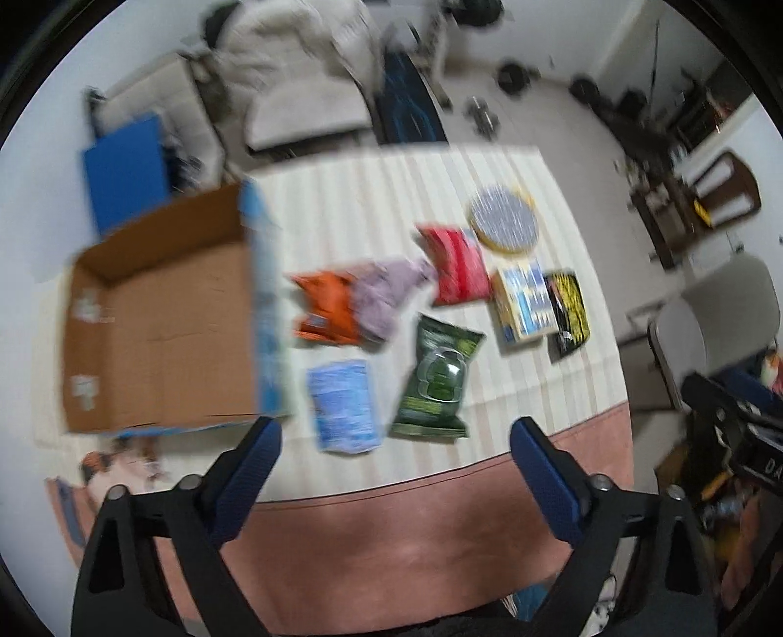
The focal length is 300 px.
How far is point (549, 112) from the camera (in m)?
1.429
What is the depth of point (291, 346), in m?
0.325
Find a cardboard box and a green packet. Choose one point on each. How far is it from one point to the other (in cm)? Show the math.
Cardboard box: pixel (159, 341), depth ≈ 30.1 cm
Green packet: pixel (430, 401), depth ≈ 29.9 cm
Difference across the image ≈ 34.6 cm
Depth difference = 30.1 - 29.9 = 0.2 cm
Total distance = √(difference across the image² + depth difference²) = √(34.6² + 0.2²) = 34.6 cm
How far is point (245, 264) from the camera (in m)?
0.329
